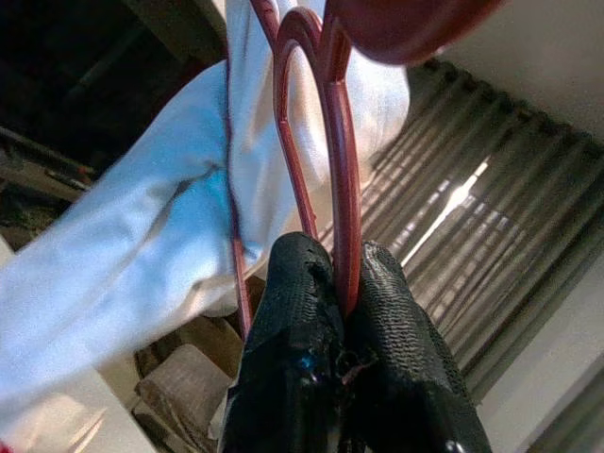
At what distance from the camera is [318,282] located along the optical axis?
2.73 inches

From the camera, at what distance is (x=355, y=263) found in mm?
71

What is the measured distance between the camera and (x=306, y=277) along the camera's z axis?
0.229 ft

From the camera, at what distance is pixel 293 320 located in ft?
0.20

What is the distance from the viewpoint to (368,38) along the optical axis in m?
0.07

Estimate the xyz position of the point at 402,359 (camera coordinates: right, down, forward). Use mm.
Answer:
(16, 20, 58)

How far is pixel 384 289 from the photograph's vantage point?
6.9cm

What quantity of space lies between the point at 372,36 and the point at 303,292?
4.5 cm

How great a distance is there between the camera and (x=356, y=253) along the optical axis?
0.232 feet

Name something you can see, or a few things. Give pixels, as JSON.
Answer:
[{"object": "red hanger", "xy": [331, 142]}]

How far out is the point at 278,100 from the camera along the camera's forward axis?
14.4 cm

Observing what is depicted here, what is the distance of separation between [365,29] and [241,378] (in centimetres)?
6.1

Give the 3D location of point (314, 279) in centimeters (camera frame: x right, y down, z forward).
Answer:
(0.3, 1.0, 7.0)
